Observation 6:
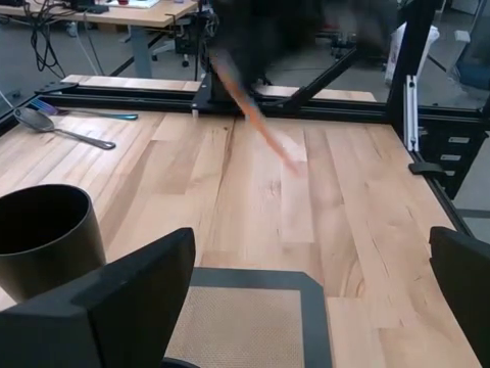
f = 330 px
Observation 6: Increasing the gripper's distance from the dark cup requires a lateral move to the right.
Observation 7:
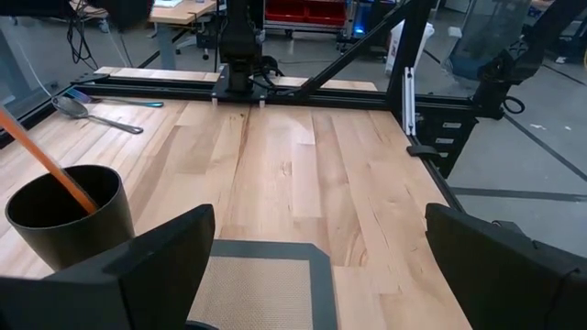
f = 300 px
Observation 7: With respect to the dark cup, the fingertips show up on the right side of the frame.
